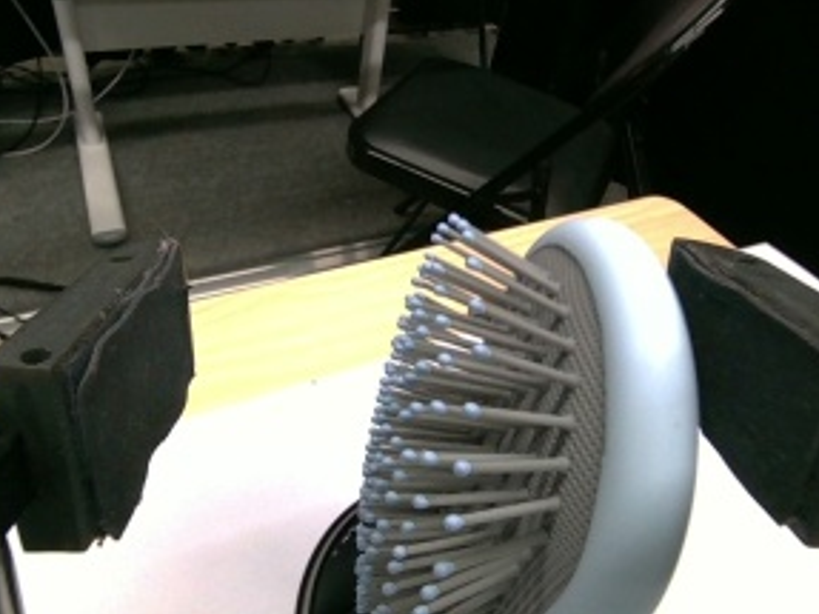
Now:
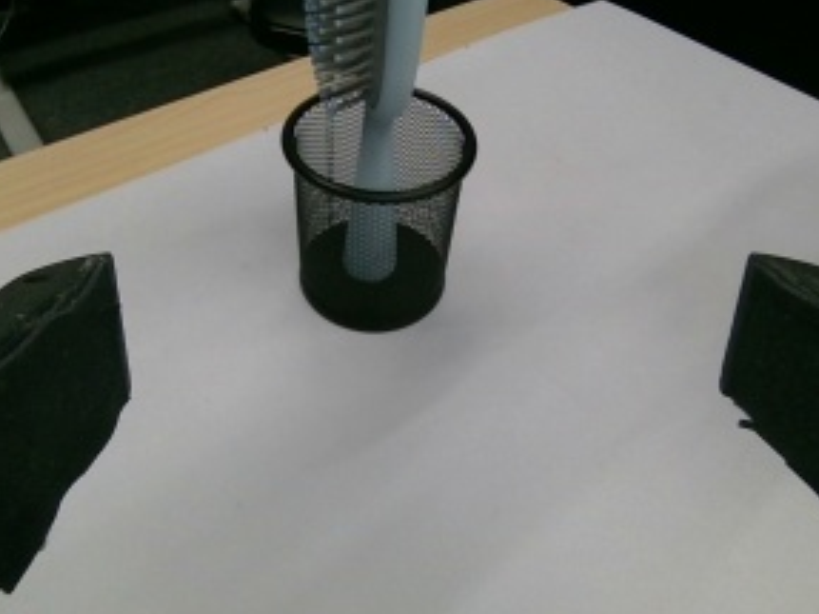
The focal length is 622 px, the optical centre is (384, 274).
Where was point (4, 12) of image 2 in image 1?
[122, 62]
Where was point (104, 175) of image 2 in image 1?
hidden
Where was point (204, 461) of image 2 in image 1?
out of view
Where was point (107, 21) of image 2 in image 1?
[215, 87]
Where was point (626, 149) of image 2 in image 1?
hidden
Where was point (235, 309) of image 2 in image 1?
out of view
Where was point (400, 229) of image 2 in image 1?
out of view
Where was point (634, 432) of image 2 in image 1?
out of view
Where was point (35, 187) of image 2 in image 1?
hidden
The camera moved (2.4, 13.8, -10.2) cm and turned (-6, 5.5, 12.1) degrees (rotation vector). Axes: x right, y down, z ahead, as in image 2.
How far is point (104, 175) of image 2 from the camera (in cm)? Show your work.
In image 1: hidden, so can't triangulate
Estimated depth ≈ 43.2 cm
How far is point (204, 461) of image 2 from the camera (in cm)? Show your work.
In image 1: out of view, so can't triangulate
Estimated depth ≈ 27.9 cm
